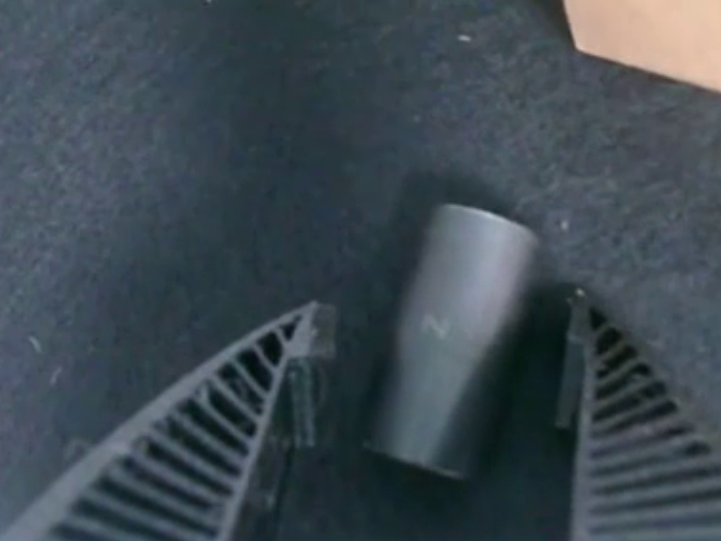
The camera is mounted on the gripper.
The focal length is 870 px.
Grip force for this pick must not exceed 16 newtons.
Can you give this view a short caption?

Grey cylinder between ribbed gripper fingers

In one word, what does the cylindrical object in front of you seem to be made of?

Metal

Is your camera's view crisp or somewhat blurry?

The view is somewhat blurry, with soft edges and little fine detail.

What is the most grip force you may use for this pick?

I may use up to 16 newtons of grip force.

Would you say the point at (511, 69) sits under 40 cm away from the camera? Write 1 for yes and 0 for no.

1

